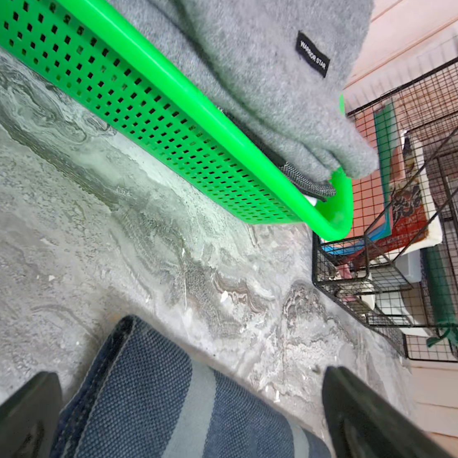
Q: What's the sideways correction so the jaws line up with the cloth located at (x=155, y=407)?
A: 2.2 cm left
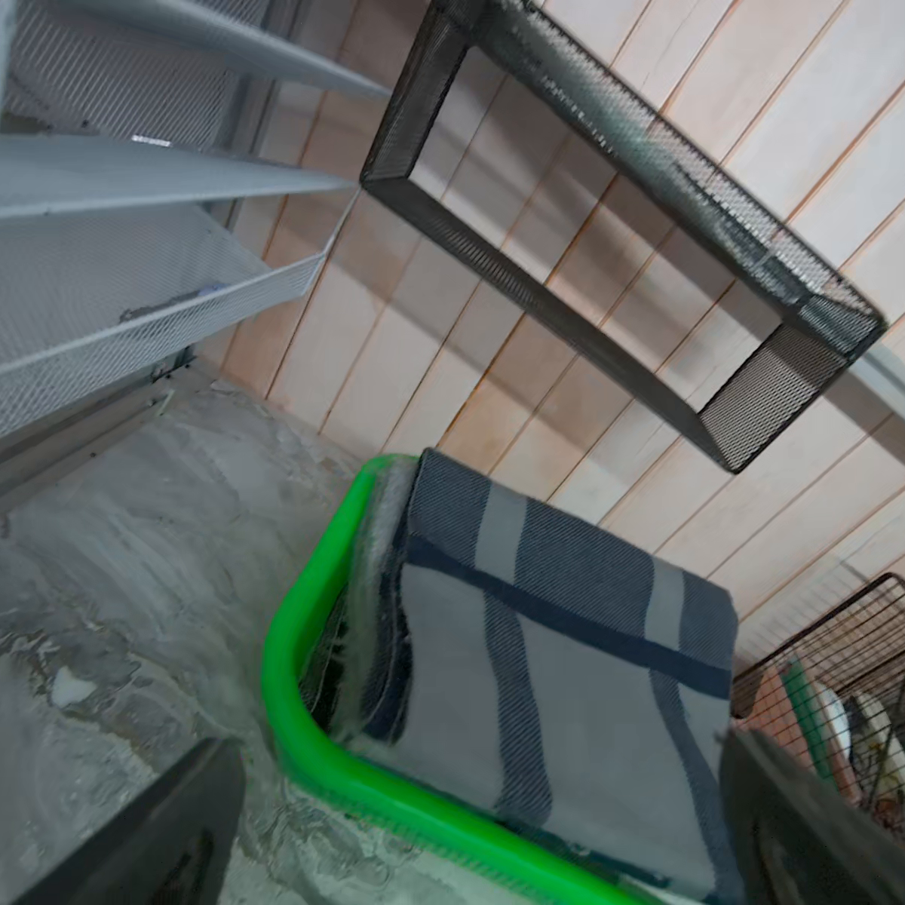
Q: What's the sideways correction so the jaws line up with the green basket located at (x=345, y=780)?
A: 6.3 cm left
